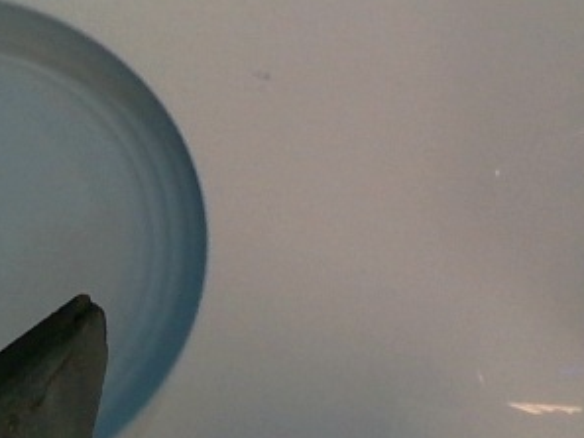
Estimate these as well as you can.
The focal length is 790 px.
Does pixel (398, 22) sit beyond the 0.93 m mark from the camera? no
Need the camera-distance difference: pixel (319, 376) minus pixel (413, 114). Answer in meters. -0.07 m
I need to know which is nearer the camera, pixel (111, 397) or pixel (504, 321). pixel (111, 397)
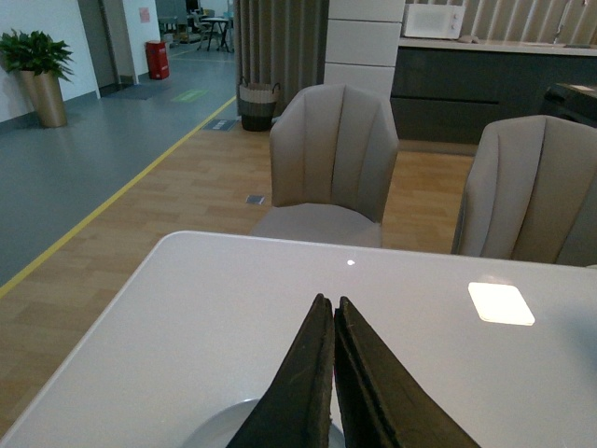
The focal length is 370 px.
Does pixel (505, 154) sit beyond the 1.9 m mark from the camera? no
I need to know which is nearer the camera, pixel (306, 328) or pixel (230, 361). pixel (306, 328)
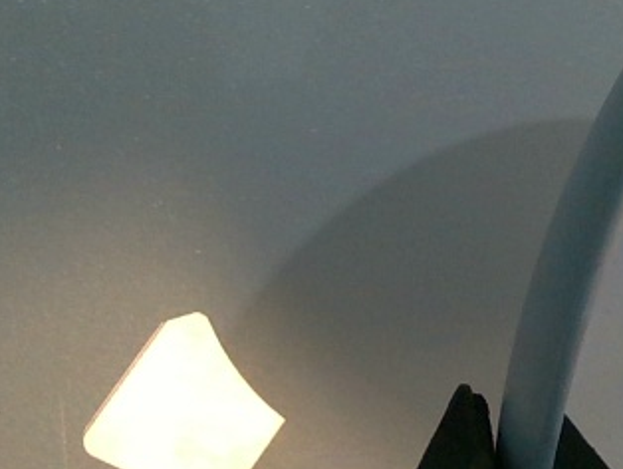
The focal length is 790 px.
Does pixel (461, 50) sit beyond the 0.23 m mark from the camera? no
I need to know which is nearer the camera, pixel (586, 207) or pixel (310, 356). pixel (586, 207)
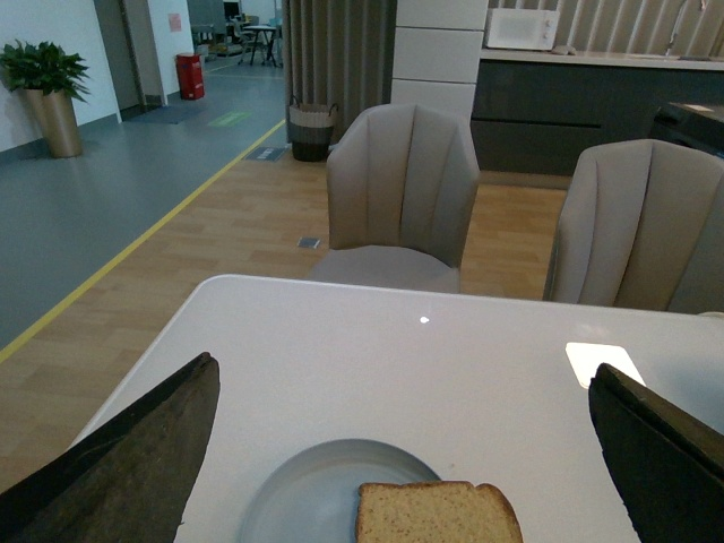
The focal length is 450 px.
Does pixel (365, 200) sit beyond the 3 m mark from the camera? no
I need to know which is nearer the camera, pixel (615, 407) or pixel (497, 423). pixel (615, 407)
